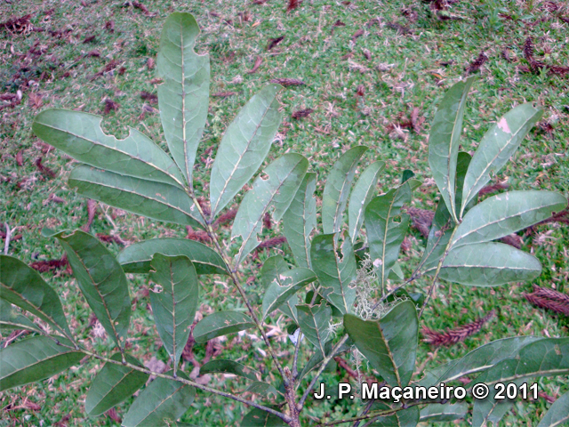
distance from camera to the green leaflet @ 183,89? ~270 millimetres
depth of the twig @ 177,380 ~274 millimetres
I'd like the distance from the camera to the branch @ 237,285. ~290 millimetres
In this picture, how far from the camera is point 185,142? ~280 millimetres
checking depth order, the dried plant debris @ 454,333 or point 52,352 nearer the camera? point 52,352
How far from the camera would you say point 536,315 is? ~470 millimetres
